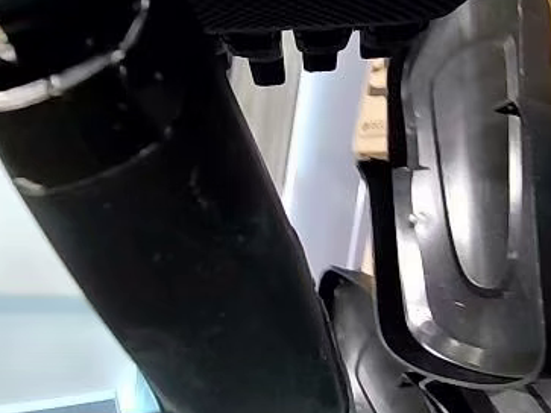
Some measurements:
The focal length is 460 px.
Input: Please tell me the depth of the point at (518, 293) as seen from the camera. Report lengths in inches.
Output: It's about 10.6 in away.
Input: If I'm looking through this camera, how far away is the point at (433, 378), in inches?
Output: Looks like 12.5 in.
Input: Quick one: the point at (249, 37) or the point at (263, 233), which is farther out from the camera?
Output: The point at (249, 37) is the more distant one.
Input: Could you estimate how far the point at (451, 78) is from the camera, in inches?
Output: I'd estimate 12.0 in.
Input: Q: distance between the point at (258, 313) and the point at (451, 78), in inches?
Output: roughly 11.1 in
